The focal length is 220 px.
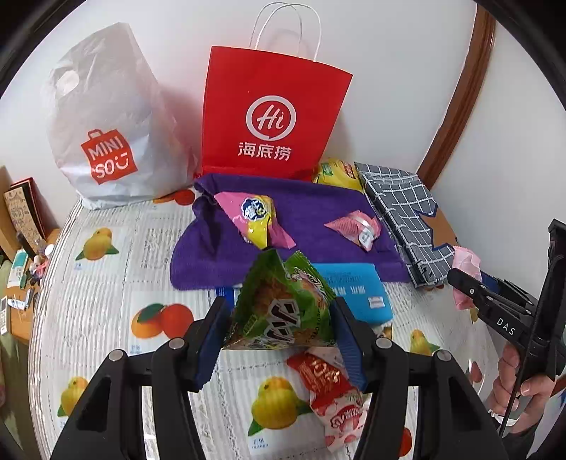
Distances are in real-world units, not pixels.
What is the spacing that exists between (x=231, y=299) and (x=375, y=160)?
0.558m

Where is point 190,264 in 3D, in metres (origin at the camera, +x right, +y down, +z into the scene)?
(-0.108, 0.023, 0.247)

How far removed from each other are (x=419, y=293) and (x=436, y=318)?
0.064m

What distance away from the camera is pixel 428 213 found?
48.7cm

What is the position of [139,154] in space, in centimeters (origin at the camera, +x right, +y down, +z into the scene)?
(-21.0, -13.8, 25.8)

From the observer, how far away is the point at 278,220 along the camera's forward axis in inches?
14.91

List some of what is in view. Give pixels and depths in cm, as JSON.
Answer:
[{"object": "green snack packet", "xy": [279, 311], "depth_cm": 9.5}, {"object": "purple towel", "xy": [318, 212], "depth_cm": 41.9}]

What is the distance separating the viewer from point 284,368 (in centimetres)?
22.3

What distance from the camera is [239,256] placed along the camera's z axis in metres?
0.309

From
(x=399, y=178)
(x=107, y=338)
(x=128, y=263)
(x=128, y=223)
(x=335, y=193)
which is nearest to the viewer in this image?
(x=107, y=338)

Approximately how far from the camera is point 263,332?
9.7 cm

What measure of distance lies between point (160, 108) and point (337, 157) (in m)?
0.443

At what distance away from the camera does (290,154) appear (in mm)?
374

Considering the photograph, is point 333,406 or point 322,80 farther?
point 322,80

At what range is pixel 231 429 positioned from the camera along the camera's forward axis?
0.161m

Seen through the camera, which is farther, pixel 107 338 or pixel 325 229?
pixel 325 229

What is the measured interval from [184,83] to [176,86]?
18mm

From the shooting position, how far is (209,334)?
0.257 feet
